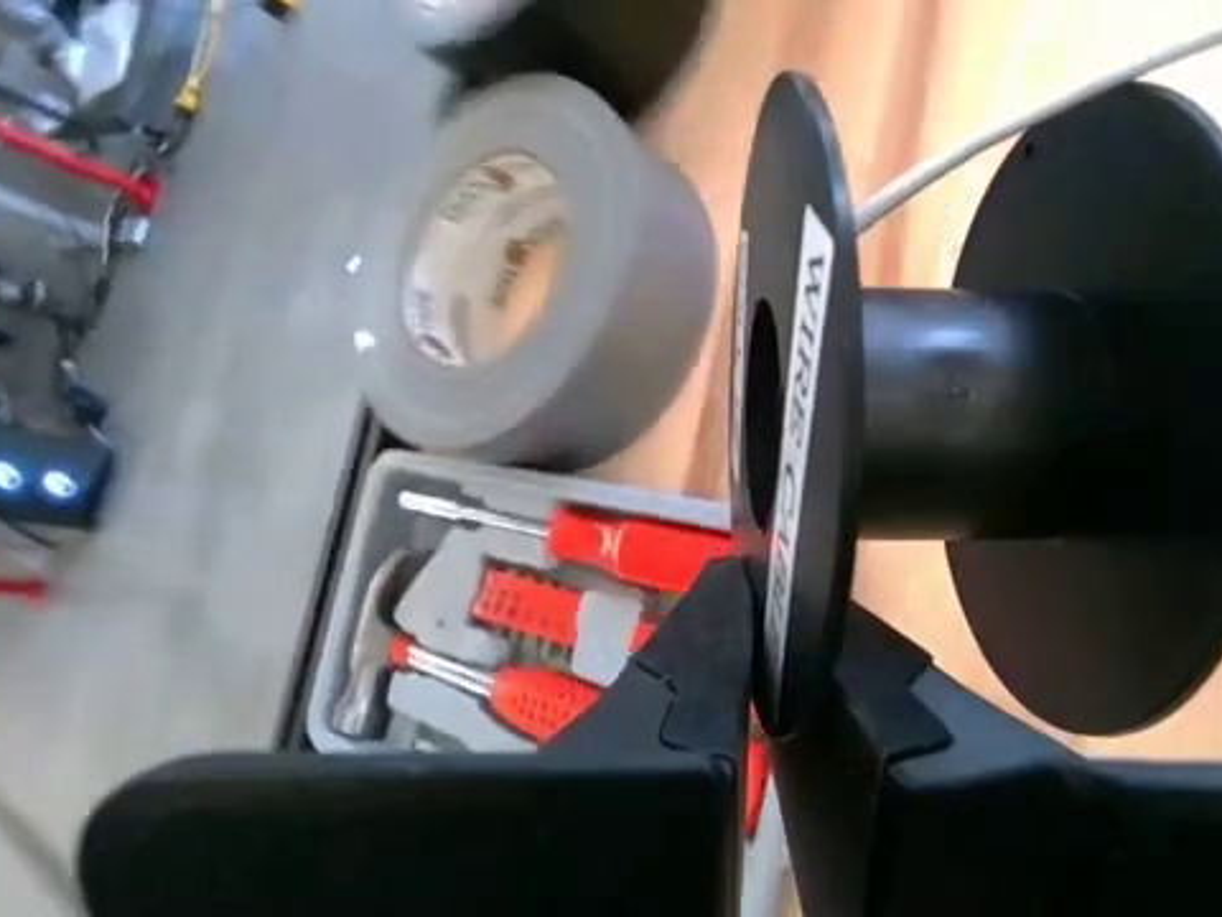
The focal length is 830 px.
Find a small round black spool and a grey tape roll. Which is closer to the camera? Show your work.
Small round black spool: at (1052, 429), depth ≈ 9.9 cm
Grey tape roll: at (571, 166), depth ≈ 27.7 cm
Compare the depths: 9.9 < 27.7
Closer: small round black spool
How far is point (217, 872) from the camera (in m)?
0.04
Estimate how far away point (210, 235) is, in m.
2.46
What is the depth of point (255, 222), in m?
2.33
